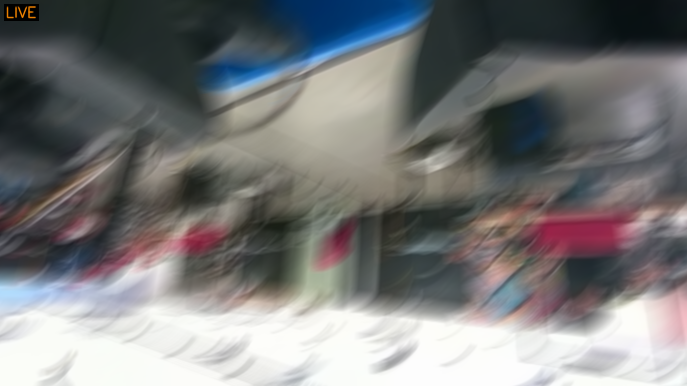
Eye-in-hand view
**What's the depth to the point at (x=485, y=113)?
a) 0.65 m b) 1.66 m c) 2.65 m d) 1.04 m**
c)

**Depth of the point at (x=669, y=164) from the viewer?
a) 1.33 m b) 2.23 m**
b)

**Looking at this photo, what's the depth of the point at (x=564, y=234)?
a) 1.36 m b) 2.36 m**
b)

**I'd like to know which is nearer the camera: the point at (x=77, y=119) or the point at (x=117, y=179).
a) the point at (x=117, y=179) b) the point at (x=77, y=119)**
b)

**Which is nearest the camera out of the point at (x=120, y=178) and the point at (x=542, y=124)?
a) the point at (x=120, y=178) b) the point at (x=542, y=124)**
a)

